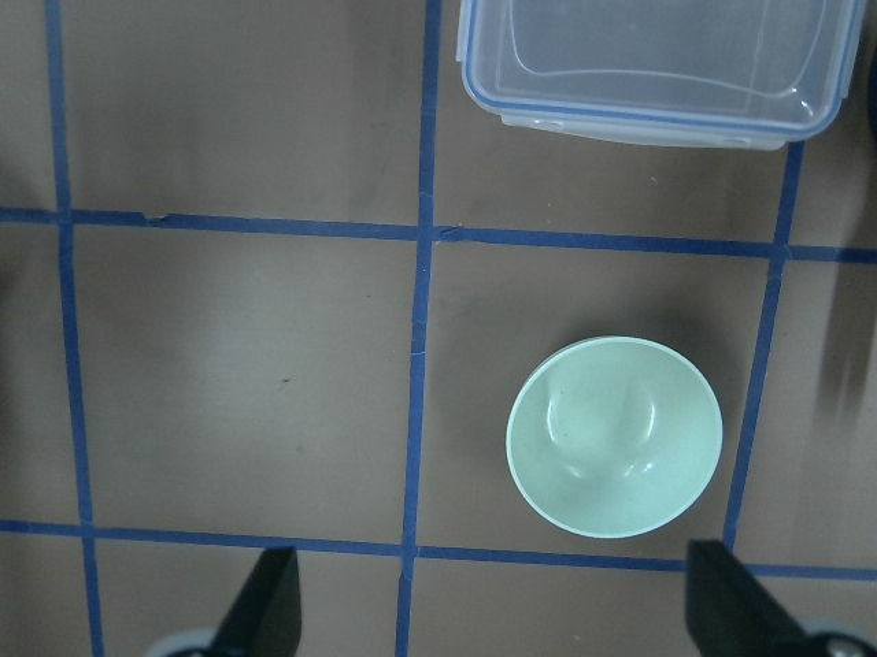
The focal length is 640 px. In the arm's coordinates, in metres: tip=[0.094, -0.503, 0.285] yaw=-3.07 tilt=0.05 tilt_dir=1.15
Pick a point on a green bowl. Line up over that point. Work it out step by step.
Green bowl: at (613, 437)
Going straight down, the gripper lands at: (469, 347)
Gap right in the image ≈ 0.101 m
Gap up in the image ≈ -0.065 m
Image right, in the arm's axes = (cos(yaw), sin(yaw)) = (cos(-3.07), sin(-3.07)) = (-0.997, -0.072)
Image up, in the arm's axes = (-sin(yaw), cos(yaw)) = (0.072, -0.997)
Move = gap right * image right + gap up * image up = 0.101 * (-0.997, -0.072) + (-0.065) * (0.072, -0.997) = (-0.105, 0.058) m
Target = tip + move = (0.094, -0.503) + (-0.105, 0.058) = (-0.011, -0.445) m
Length of the move = sqrt((-0.105)^2 + 0.058^2) = 0.120 m
Lined up to begin with (within 0.02 m)? 0.120 >= 0.02, so no
